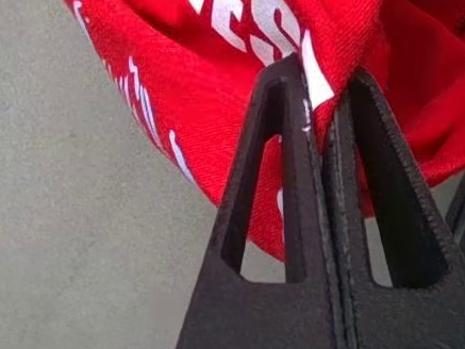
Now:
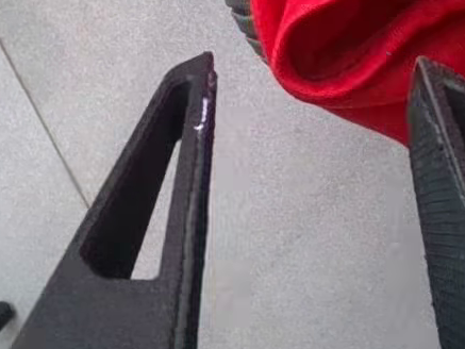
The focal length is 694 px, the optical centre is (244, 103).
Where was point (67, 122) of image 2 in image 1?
out of view
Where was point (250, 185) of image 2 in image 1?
[35, 201]
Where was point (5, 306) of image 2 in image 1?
out of view
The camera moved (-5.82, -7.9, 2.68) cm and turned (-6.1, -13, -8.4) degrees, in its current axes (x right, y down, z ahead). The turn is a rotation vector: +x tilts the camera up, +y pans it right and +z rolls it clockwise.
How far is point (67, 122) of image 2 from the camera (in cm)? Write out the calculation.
Same point in image 1: out of view, so can't triangulate
Estimated depth ≈ 73.3 cm
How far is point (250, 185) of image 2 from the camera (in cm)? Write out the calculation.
Same point in image 1: (35, 201)
Lens distortion: small
With the camera's turn undone = (35, 201) rotated by (6.1, 13, 8.4) degrees = (193, 105)
Shift in y = 105 - 185 = -80 px
Pixels from centre = 105 - 103 = 2 px
Depth = (focal length * move down - pixels from centre * move ahead) / shift = (694 * (-7.9) - 2 * 2.68) / (-80) = (-5482.6 - 5.36) / (-80) = -5487.96 / (-80) = 68.6 cm
